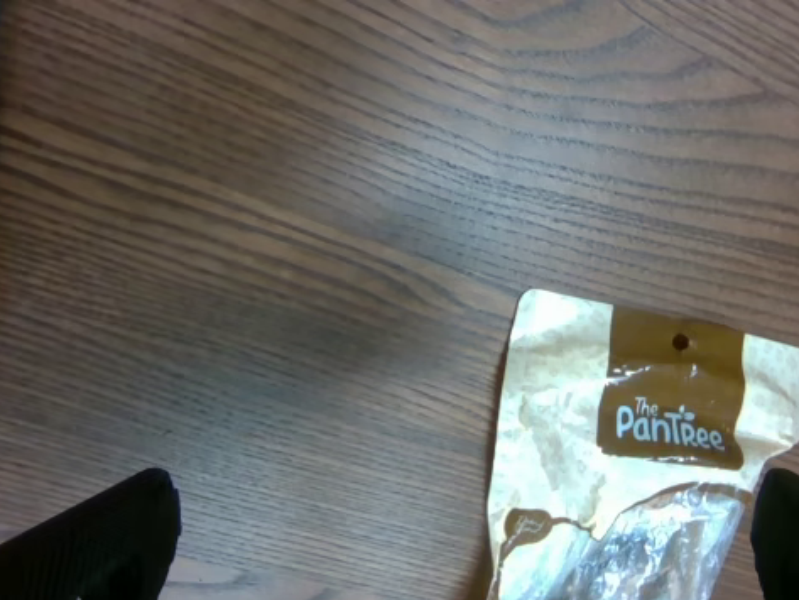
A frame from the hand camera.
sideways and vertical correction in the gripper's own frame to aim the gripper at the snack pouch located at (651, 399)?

Right: 9.2 centimetres and down: 8.0 centimetres

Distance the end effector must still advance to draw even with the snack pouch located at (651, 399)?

14.0 centimetres

